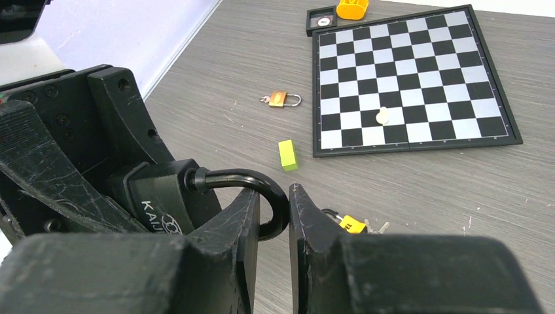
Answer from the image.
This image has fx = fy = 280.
- how far away is pixel (411, 125) from pixel (167, 49)
Options: 1.051 meters | 0.643 meters
- 0.643 meters
- Depth order question: does pixel (167, 49) come after pixel (347, 44) going away from the camera?
Options: No | Yes
- Yes
- What is the depth value of pixel (307, 53)?
Options: 0.628 meters | 1.225 meters
- 0.628 meters
- From this vantage point, how far off is pixel (96, 107)?
Options: 0.292 meters | 0.153 meters
- 0.153 meters
- Can you tell me whether pixel (411, 125) or pixel (160, 67) is closer to the camera?
Options: pixel (411, 125) | pixel (160, 67)
- pixel (411, 125)
- How far back from the lens is pixel (435, 173)?
Options: 0.973 meters | 0.207 meters | 0.095 meters | 0.449 meters
- 0.449 meters
